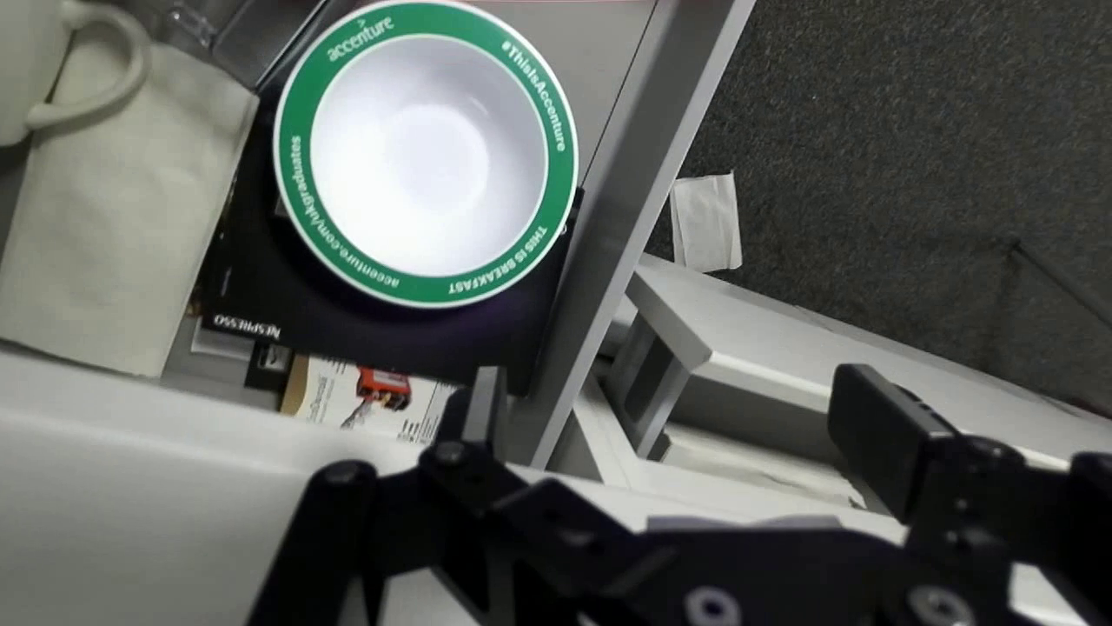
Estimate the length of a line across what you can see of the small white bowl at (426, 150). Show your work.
True span ≈ 16.5 cm
Opposite edges: (274, 154), (577, 154)
Span in the image = 577 − 274 = 303 px
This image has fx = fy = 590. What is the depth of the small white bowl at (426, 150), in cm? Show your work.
Distance from the camera = focal length × true span / span in the image = 590 × 16.5 / 303 = 32.1 cm
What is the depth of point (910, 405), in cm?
13.2
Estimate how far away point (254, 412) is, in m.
0.251
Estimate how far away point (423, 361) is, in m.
0.393
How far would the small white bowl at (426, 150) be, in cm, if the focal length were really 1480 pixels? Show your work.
Distance from the camera = focal length × true span / span in the image = 1480 × 16.5 / 303 = 80.6 cm
